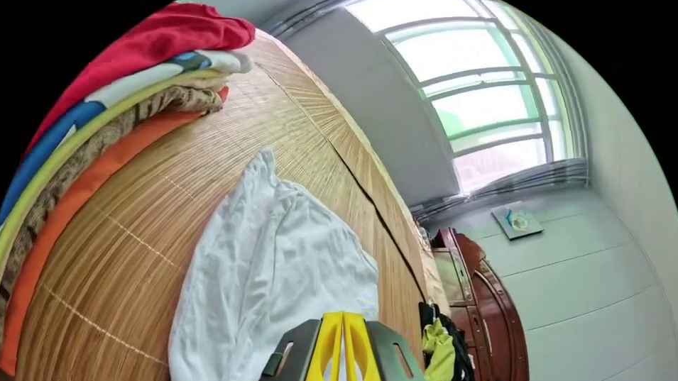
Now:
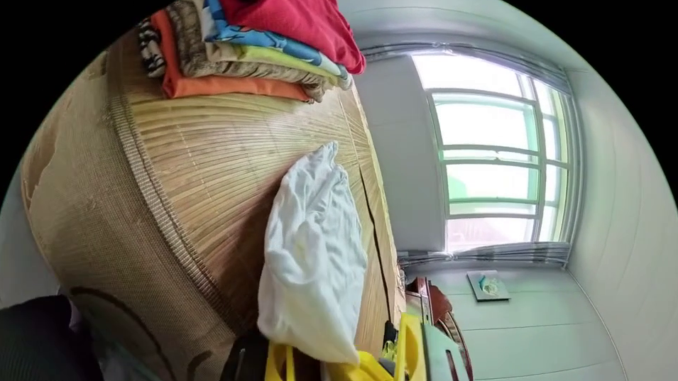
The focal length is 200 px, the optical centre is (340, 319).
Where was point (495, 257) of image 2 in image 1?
[515, 187]
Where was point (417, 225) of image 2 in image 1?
[423, 173]
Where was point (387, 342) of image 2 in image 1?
[426, 327]
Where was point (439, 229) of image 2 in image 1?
[447, 171]
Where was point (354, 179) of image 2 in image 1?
[330, 163]
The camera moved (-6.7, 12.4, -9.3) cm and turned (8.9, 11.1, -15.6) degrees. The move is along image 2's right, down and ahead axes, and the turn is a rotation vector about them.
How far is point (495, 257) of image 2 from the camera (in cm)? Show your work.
In image 1: (515, 187)
Lens distortion: too large to triangulate
Estimated depth ~ 223.0 cm
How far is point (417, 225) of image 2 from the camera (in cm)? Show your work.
In image 1: (423, 173)
Lens distortion: too large to triangulate
Estimated depth ~ 227.5 cm
